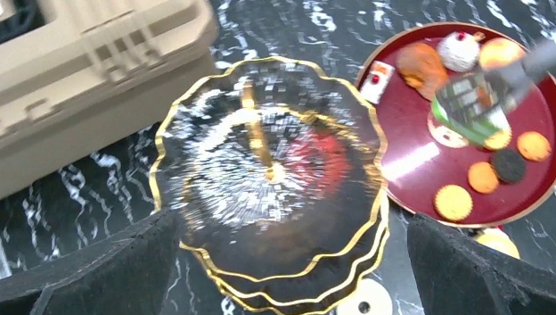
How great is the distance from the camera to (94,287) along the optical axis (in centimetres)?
8.9

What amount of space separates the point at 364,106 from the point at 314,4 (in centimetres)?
38.5

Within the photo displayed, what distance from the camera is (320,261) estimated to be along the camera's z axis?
0.259 m

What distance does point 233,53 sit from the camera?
1.990 feet

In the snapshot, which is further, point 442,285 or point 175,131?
point 175,131

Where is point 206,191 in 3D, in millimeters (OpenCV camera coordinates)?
(-51, 24, 279)

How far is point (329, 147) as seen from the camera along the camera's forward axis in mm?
297

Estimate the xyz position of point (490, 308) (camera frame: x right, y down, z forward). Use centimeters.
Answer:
(4.8, 3.4, 8.3)

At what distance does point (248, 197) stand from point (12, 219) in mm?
454

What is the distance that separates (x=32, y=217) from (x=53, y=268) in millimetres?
556

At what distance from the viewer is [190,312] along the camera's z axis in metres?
0.503

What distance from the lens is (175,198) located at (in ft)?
0.904

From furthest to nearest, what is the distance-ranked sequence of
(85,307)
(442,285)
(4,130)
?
(4,130) > (442,285) > (85,307)

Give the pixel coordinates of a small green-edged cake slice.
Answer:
(465, 128)

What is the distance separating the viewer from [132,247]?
109mm

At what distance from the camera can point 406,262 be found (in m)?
0.497

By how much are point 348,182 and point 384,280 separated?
268mm

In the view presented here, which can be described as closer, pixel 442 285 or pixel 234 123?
pixel 442 285
